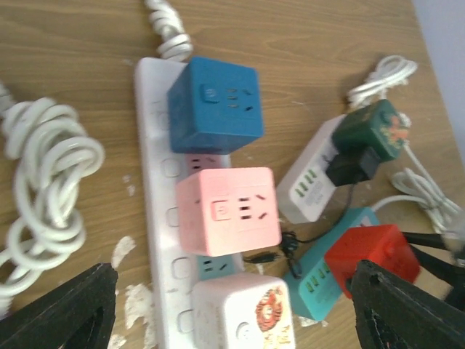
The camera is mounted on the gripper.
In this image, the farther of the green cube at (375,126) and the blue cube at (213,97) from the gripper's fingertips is the green cube.
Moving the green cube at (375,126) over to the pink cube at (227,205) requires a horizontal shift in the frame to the left.
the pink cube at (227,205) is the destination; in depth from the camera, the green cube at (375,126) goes closer
